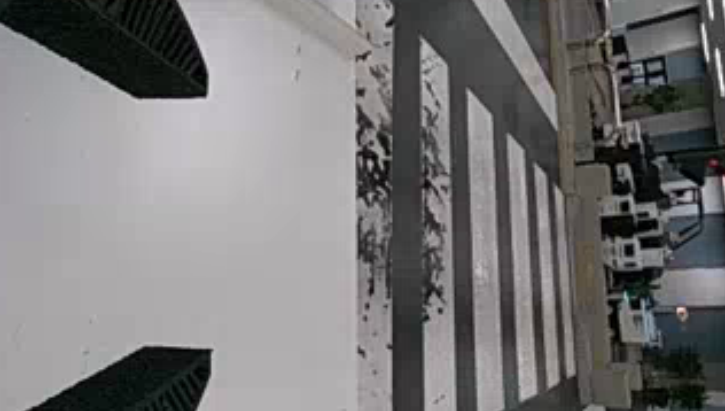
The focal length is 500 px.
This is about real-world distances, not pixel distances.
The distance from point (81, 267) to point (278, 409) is 277 mm.
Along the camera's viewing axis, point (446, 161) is 3053 mm out.
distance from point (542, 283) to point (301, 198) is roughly 4557 mm
